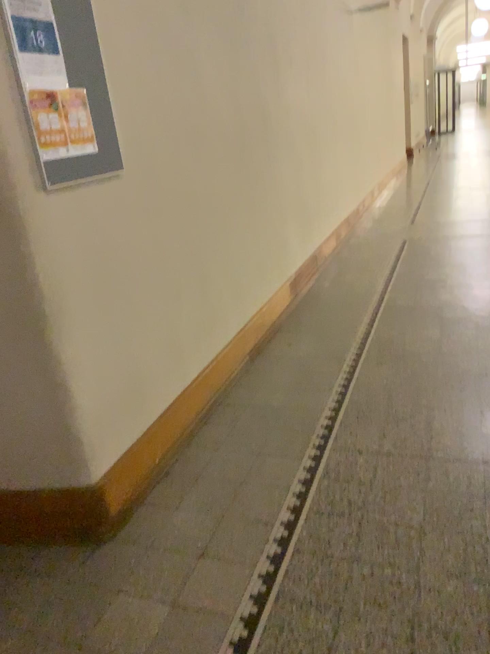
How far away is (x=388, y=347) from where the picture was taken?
10.9ft

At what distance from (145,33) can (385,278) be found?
3049mm

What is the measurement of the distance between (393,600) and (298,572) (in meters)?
0.30

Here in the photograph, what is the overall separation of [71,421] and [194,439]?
0.84 meters

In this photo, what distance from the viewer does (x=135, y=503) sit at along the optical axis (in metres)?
2.15

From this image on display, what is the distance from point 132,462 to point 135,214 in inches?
38.7

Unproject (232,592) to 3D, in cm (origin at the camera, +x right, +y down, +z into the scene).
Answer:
(-4, 85, 169)

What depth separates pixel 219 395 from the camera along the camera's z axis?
117 inches

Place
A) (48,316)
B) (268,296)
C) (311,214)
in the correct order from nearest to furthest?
(48,316)
(268,296)
(311,214)

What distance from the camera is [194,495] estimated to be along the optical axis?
85.7 inches

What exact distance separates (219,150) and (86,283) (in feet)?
4.58

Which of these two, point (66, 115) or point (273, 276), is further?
point (273, 276)

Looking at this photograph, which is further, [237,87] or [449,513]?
[237,87]

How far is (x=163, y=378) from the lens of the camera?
240cm

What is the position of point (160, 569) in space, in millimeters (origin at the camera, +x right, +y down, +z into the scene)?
(-280, 841, 1821)

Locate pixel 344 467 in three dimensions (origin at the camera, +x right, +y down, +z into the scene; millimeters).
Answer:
(417, 612, 2240)

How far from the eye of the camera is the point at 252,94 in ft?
11.2

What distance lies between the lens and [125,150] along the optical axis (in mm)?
2102

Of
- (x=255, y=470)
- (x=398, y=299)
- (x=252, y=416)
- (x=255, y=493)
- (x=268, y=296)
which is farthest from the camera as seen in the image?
(x=398, y=299)

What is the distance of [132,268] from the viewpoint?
7.09ft

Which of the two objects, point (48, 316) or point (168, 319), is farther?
point (168, 319)

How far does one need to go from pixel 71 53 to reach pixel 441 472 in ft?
6.66

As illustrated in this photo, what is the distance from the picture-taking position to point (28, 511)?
1.97 metres
